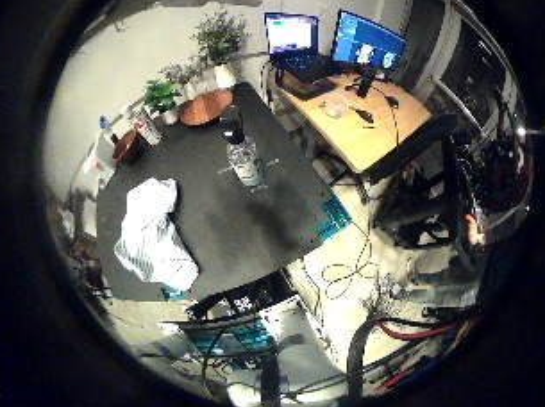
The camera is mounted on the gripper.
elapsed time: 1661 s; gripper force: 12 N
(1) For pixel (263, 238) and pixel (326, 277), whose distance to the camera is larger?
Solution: pixel (326, 277)
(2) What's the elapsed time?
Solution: 1661 s
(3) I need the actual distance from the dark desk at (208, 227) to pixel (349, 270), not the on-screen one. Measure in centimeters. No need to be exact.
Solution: 115 cm
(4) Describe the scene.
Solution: A round, fisheye view shows a room with a dark table holding a pale striped cloth, a bottle and some green plants along its far side. Next to it is a light wooden desk with two lit screens. Cables run across the pale floor.
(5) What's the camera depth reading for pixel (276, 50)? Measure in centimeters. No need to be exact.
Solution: 36 cm
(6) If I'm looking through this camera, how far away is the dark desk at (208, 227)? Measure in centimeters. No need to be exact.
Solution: 36 cm
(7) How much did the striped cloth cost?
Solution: Can't tell from the photo.
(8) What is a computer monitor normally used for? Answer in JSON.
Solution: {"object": "computer monitor", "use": "displaying images and text from a computer"}
